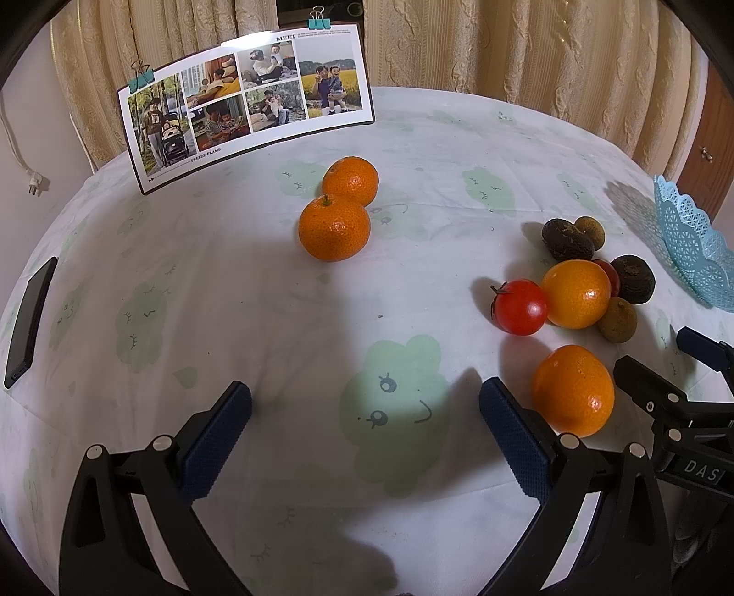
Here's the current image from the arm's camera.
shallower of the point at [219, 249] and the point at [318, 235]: point at [318, 235]
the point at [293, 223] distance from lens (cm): 17.9
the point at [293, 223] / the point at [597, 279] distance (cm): 18.4
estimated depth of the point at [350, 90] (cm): 26.4
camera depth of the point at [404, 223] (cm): 17.6
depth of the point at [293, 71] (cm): 22.9
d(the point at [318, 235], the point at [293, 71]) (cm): 24.8
